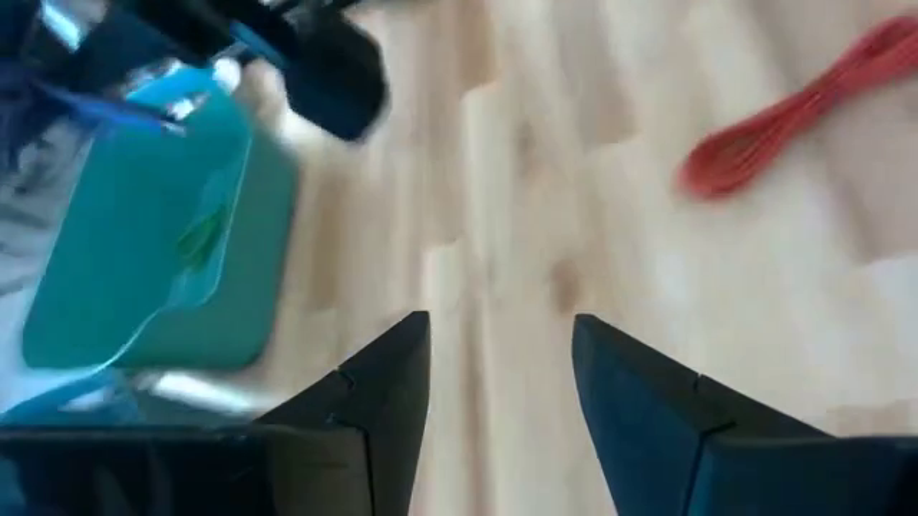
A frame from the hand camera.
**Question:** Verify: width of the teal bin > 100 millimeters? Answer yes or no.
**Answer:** yes

